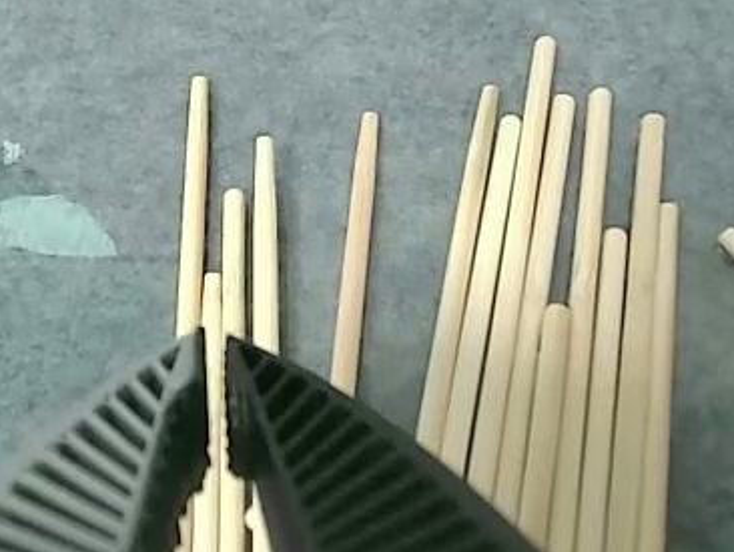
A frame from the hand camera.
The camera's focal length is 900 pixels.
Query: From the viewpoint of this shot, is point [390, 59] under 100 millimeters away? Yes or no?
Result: No
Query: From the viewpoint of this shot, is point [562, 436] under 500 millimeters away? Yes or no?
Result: Yes
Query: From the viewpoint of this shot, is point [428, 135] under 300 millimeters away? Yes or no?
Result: Yes
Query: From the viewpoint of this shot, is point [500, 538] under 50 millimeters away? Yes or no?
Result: No
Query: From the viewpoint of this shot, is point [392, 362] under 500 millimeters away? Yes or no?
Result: Yes
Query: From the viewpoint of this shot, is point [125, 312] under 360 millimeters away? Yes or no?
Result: Yes
